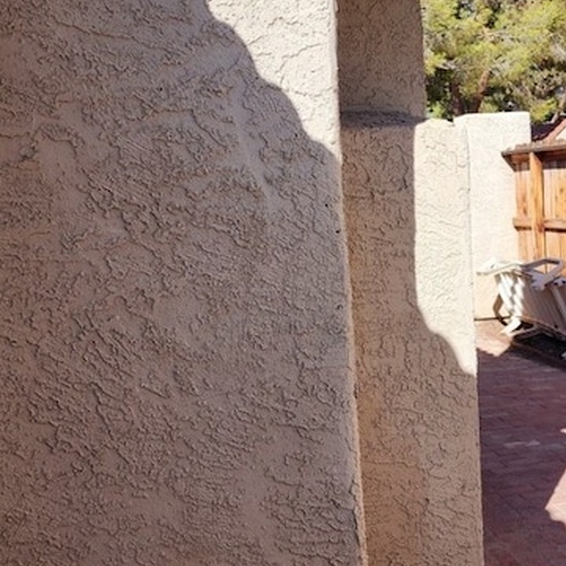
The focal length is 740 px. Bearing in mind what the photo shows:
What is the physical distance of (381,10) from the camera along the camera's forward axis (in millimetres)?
3929

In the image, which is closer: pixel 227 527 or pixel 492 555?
pixel 227 527

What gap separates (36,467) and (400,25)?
2821mm

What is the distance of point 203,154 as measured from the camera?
2670mm

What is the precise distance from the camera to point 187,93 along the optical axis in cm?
264

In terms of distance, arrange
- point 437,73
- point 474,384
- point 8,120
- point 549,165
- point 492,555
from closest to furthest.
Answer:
1. point 8,120
2. point 474,384
3. point 492,555
4. point 549,165
5. point 437,73

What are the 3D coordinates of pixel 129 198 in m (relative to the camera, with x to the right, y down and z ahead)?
(-0.53, -0.30, 2.65)

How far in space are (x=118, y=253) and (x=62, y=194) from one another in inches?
10.9

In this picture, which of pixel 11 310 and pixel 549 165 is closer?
pixel 11 310

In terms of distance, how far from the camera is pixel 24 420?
2.67 m

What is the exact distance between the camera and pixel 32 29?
2.56 m

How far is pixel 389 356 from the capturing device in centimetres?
369

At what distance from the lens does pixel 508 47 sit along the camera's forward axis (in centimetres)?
1773

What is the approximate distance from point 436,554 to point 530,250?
30.6 feet

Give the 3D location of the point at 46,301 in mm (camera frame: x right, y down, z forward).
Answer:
(-805, 59, 2646)

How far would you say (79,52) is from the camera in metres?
2.59

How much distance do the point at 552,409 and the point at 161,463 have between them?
5977 millimetres

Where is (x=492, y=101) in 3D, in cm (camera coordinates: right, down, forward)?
(586, -508, 1984)

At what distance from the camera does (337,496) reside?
282cm

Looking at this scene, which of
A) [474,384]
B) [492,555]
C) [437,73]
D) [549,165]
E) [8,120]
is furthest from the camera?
[437,73]

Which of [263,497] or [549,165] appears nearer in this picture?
[263,497]

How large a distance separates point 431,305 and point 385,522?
3.72ft

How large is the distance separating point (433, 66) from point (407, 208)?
15195mm
